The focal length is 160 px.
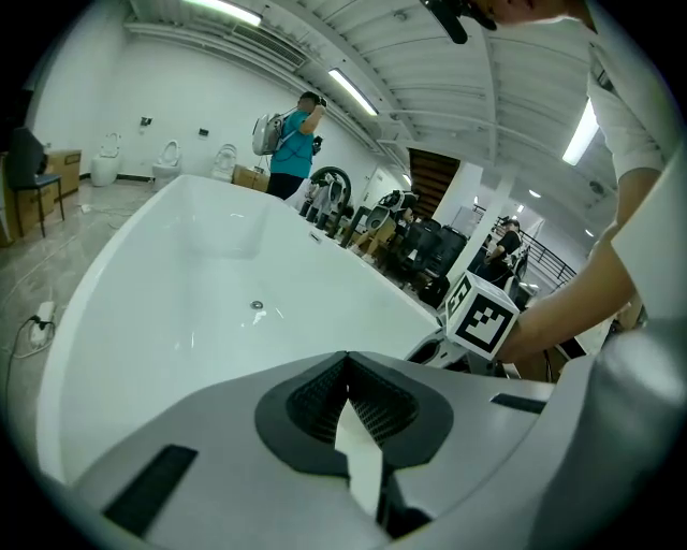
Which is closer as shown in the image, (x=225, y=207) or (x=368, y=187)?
(x=225, y=207)

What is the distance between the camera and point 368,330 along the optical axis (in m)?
0.54

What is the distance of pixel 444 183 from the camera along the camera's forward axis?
10.365ft

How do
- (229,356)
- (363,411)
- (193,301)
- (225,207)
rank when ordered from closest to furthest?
(363,411)
(229,356)
(193,301)
(225,207)

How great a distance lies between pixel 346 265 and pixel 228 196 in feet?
3.06

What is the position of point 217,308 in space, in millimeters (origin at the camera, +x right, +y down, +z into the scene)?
(-572, 159, 618)

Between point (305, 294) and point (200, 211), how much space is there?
858 mm

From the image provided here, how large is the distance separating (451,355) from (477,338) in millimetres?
47

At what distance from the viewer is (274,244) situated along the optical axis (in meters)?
0.97

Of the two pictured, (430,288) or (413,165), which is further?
(413,165)

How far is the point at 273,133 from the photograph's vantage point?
45.98 inches

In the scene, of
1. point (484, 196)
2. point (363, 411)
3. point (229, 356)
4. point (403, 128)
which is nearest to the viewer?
point (363, 411)

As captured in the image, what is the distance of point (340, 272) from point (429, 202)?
4.57 metres

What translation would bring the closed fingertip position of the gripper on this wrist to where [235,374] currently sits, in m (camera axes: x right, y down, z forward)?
(-0.380, 0.294, 0.335)

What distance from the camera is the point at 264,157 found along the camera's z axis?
2.55 m

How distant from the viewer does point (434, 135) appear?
2.35 metres

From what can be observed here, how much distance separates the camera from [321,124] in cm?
274.1

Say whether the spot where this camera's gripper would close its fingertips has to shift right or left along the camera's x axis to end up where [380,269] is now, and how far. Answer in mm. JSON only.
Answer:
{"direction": "right", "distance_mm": 655}

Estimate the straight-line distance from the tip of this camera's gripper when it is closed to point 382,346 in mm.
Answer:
448

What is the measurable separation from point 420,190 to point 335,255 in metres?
4.50

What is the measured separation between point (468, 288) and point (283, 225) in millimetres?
971

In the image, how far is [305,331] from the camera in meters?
0.71

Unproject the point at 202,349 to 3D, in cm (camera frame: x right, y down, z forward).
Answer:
(-50.9, 27.4, 44.3)

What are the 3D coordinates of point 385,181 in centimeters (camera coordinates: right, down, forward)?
(137.7, -304.0, 480.1)

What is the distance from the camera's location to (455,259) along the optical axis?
2613 millimetres

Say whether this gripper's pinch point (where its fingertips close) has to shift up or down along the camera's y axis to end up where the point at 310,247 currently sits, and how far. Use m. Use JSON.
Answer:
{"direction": "up", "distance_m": 0.178}

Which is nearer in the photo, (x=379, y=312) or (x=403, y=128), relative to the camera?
(x=379, y=312)
